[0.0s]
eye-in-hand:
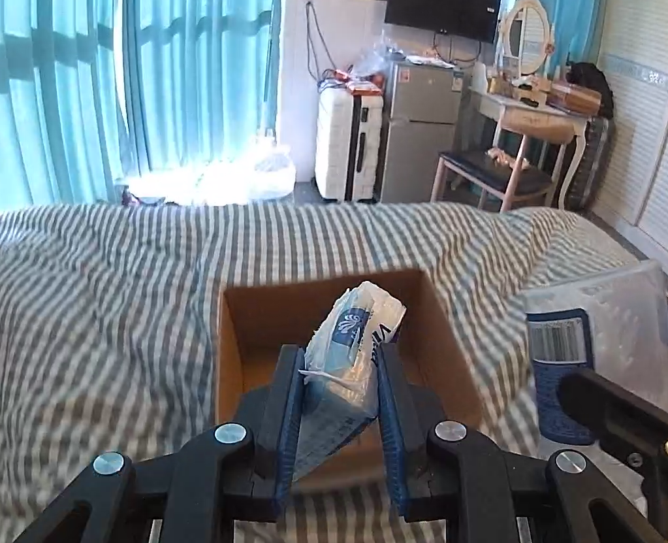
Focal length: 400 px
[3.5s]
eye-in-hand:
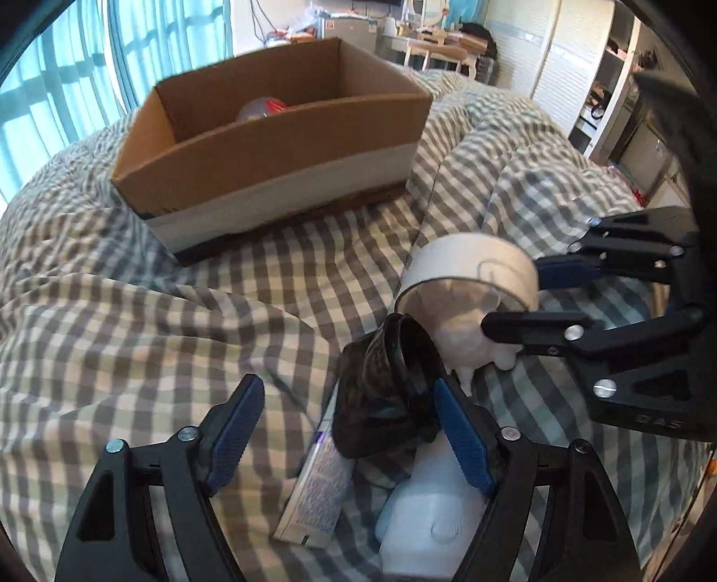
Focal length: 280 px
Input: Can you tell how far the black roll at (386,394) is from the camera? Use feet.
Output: 0.3ft
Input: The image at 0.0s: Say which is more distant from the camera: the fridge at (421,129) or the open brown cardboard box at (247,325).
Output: The fridge
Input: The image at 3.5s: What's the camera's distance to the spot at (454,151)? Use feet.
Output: 0.8ft
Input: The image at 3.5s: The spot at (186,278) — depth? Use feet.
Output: 0.6ft
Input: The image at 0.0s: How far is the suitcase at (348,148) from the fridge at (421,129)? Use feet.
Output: 1.4ft
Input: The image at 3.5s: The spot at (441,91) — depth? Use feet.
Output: 1.4ft
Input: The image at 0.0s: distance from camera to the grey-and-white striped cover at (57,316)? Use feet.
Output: 1.3ft
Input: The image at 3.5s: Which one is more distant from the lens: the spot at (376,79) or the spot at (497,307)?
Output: The spot at (376,79)
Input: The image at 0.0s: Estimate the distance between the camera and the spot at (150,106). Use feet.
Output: 6.7ft
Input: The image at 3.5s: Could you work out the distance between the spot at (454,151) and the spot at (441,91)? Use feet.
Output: 1.1ft
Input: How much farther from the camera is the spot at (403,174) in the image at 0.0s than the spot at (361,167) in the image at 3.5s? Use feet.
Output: 6.3ft
